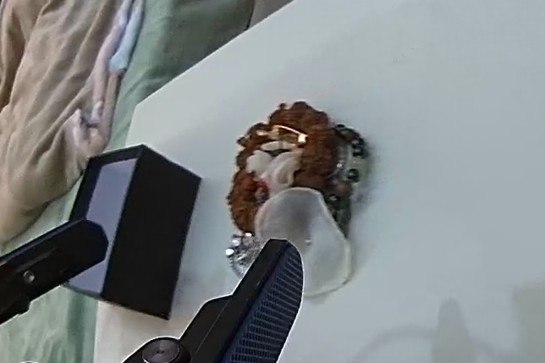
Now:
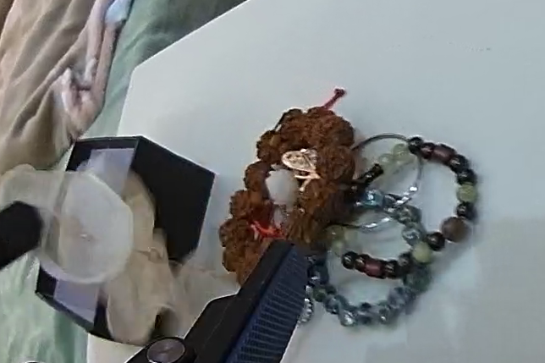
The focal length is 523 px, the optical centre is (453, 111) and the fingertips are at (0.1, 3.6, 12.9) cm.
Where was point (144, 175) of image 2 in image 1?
[144, 183]
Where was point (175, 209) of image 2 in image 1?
[170, 206]
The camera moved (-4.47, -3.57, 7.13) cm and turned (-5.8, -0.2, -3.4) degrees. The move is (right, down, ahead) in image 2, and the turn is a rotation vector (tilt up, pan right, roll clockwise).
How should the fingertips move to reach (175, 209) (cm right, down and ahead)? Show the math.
Match in image 1: (170, 206)
Lens distortion: large, but it has little effect on this depth
Corrected for the turn = (170, 206) rotated by (5.8, 0.2, 3.4) degrees = (172, 135)
Parallax in y = 135 - 209 = -74 px
Pixels from centre = 135 - 111 = 24 px
Depth = (focal length × move down - pixels from centre × move ahead) / parallax = (523 × (-3.57) - 24 × 7.13) / (-74) = (-1867.11 - 171.12) / (-74) = -2038.23 / (-74) = 27.5 cm
Right of the camera ≈ -16.4 cm
Down from the camera ≈ 5.8 cm
Offset = (right, down, depth) - fingertips = (-16.4, 5.8, 27.5) - (0.1, 3.6, 12.9) = (-16.5, 2.2, 14.6) cm
Is that point where the fingertips would close? no
